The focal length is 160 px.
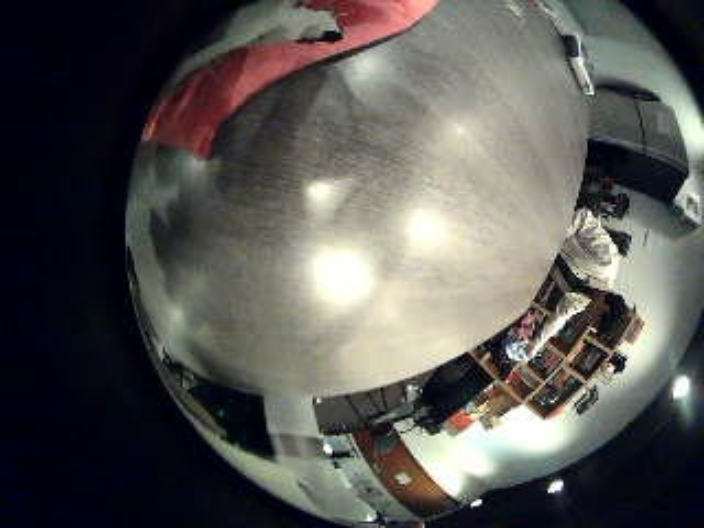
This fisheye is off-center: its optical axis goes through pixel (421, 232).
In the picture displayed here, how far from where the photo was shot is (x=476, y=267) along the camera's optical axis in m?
0.174

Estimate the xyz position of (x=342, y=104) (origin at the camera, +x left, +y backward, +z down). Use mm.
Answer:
(43, -69, -69)

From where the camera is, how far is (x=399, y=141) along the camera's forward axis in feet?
0.303

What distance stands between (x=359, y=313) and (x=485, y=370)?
7.975 ft

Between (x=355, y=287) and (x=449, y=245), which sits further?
(x=449, y=245)

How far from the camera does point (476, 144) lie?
12.0cm

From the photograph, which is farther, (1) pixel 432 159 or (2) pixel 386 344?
(2) pixel 386 344

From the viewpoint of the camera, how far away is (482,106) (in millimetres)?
111

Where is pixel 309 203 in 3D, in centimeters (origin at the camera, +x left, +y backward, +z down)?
(6.2, -7.9, -1.6)

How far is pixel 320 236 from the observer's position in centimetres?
8.7

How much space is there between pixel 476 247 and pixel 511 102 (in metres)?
0.154

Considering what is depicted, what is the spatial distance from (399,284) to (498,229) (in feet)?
0.396

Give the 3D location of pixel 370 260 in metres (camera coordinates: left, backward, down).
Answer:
(0.035, -0.109, 0.019)

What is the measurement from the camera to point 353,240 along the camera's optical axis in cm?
9.9

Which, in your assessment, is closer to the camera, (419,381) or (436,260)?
(436,260)

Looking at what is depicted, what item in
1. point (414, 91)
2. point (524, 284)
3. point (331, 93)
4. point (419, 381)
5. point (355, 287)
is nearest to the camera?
point (331, 93)

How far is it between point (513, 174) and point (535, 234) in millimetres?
135

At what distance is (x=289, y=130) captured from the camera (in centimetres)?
6.0

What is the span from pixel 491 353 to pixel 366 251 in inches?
59.94

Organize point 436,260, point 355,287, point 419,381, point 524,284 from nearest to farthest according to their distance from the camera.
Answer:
point 355,287 < point 436,260 < point 524,284 < point 419,381

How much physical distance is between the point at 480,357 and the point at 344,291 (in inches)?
97.52

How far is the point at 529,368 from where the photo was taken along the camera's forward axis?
1274 mm

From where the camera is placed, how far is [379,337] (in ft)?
0.452
